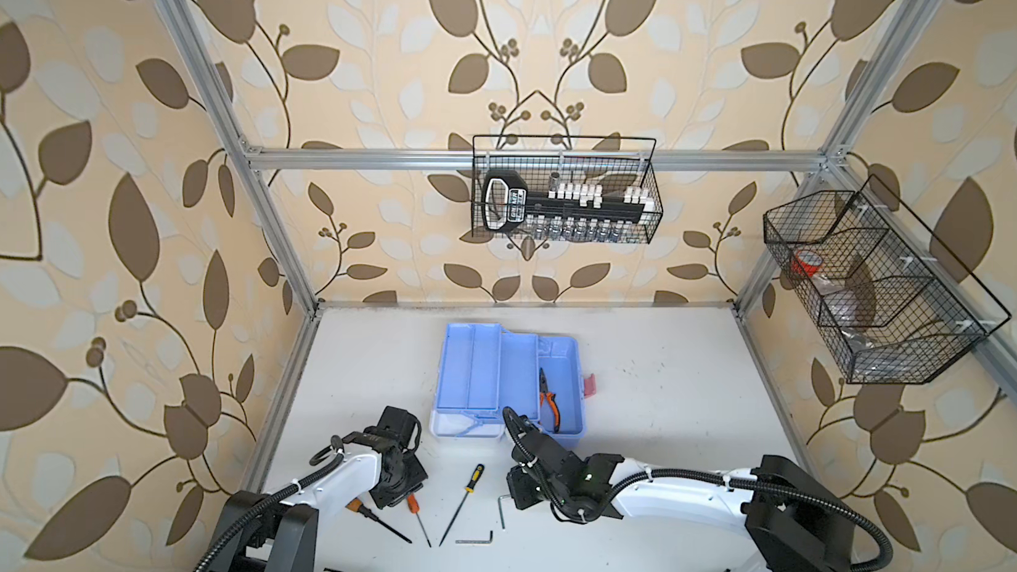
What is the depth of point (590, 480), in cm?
62.5
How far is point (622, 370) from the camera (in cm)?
109.5
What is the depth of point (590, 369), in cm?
110.4
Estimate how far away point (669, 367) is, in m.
1.106
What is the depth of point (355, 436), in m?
0.674
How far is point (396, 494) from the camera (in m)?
0.803
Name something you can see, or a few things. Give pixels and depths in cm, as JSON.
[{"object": "orange handled pliers", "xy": [545, 396], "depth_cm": 103.2}, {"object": "flat lying hex key", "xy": [489, 541], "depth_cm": 84.2}]
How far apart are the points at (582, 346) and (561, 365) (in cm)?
10.3
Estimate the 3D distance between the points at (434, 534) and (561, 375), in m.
0.451
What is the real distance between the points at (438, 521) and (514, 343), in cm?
41.6
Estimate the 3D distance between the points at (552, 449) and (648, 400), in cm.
47.6
